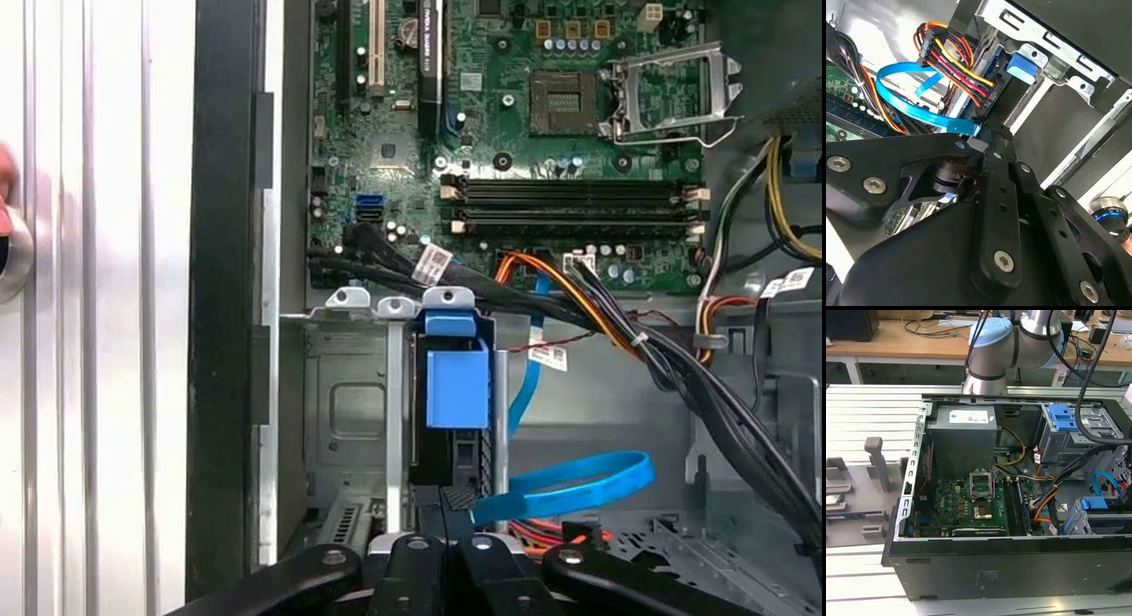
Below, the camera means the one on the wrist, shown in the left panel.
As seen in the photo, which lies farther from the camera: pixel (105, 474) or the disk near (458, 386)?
Pixel (105, 474)
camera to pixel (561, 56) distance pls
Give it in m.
Around 0.318 meters
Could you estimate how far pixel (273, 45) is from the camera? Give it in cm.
Around 16.7 centimeters
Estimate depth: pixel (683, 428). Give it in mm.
Around 327 millimeters
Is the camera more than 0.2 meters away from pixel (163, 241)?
Yes
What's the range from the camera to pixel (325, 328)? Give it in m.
Around 0.329 meters
